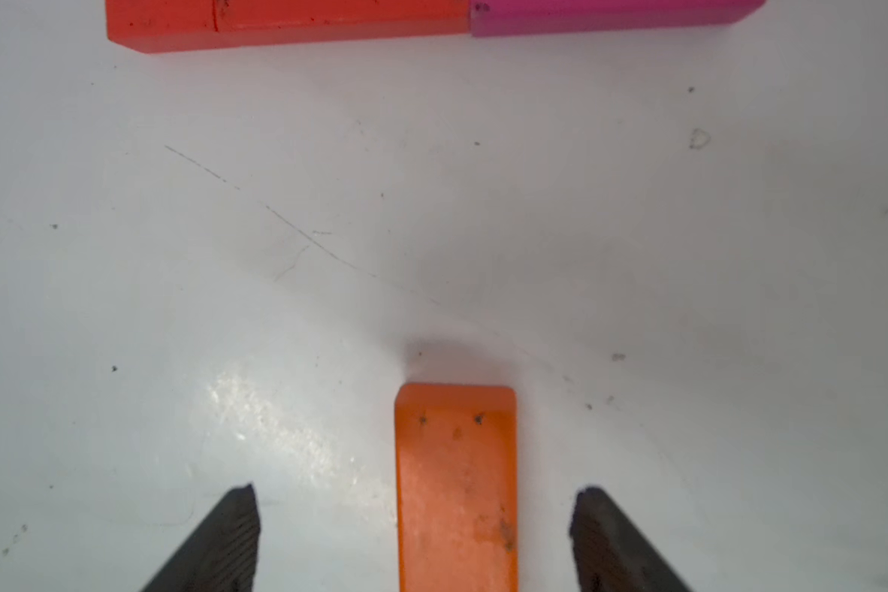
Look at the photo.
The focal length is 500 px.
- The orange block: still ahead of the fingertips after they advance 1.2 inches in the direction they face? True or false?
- false
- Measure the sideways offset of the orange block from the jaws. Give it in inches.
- right 0.4 inches
